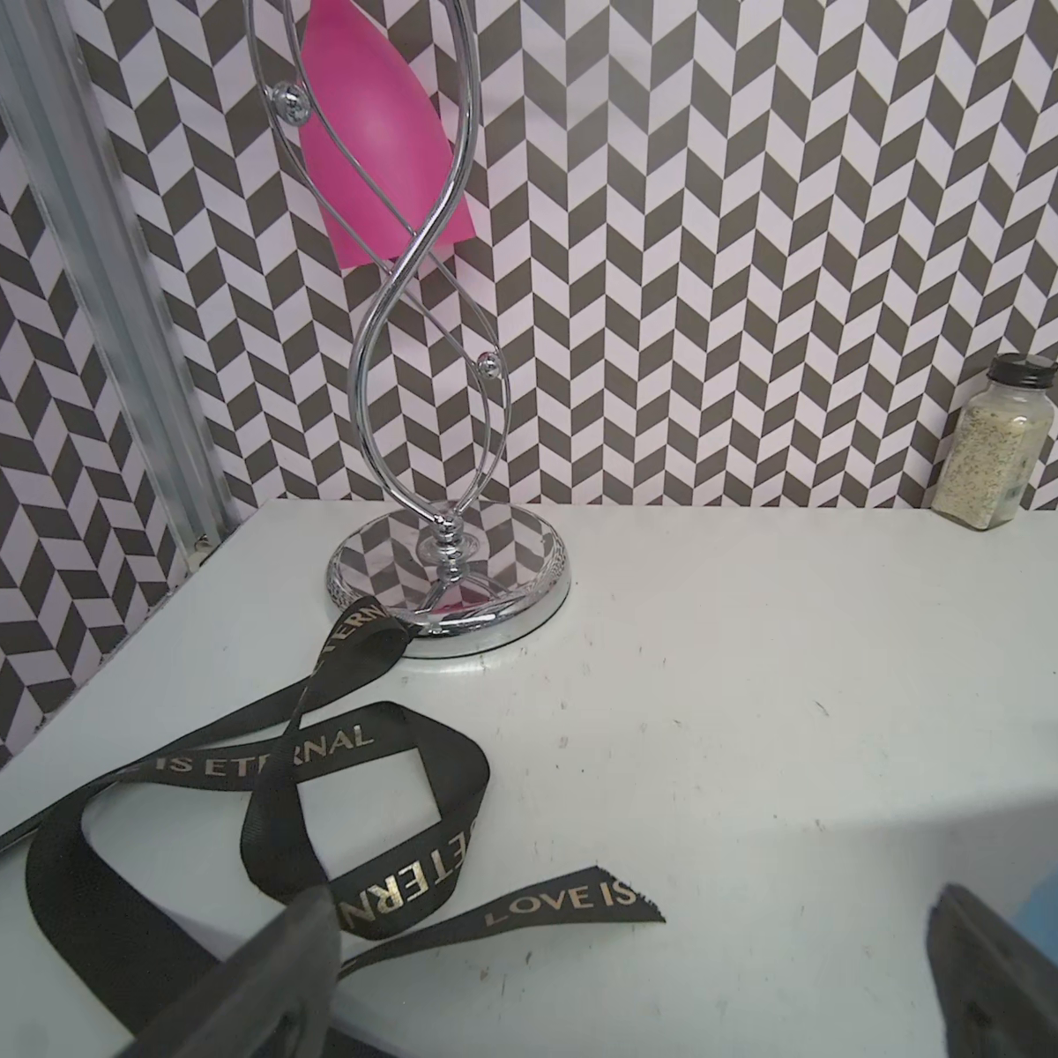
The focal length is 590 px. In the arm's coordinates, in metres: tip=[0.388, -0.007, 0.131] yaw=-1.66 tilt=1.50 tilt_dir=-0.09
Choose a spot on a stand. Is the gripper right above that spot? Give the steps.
Stand: pixel (447, 585)
Where the gripper would land: below the picture
Error right in the picture ≈ -0.079 m
Error up in the picture ≈ 0.235 m
Picture right, in the arm's axes = (cos(yaw), sin(yaw)) = (cos(-1.66), sin(-1.66)) = (-0.089, -0.996)
Picture up, in the arm's axes = (-sin(yaw), cos(yaw)) = (0.996, -0.089)
Move = error right × picture right + error up × picture up = -0.079 × (-0.089, -0.996) + 0.235 × (0.996, -0.089) = (0.241, 0.058) m
Goal = tip + move = (0.388, -0.007) + (0.241, 0.058) = (0.629, 0.051) m
Distance to move = √(0.241² + 0.058²) = 0.248 m
Lined up (within 0.02 m)? 0.248 ≥ 0.02, so no
